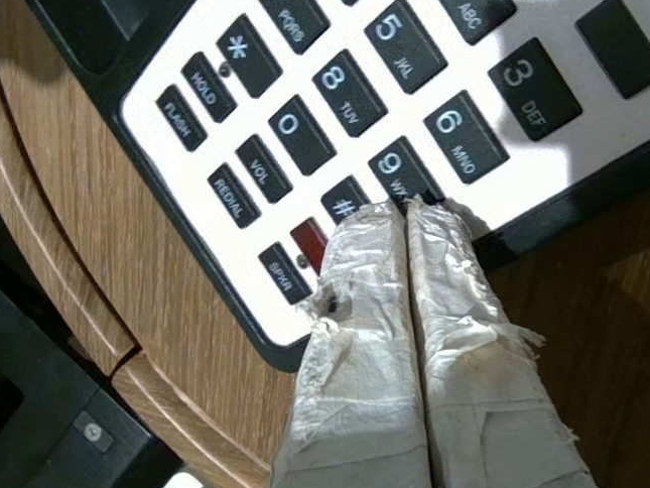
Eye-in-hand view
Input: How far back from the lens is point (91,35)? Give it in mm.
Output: It's 172 mm away.
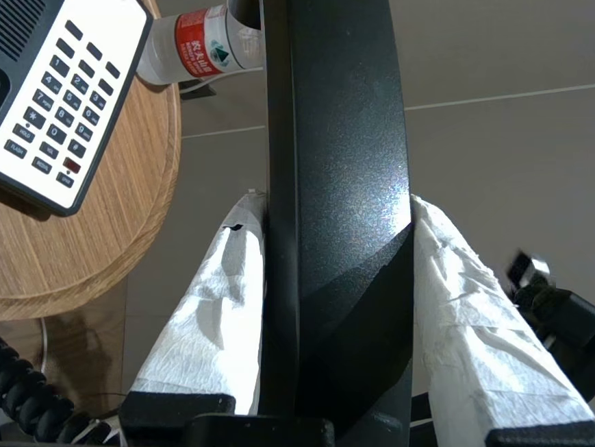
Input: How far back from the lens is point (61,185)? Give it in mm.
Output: It's 346 mm away.
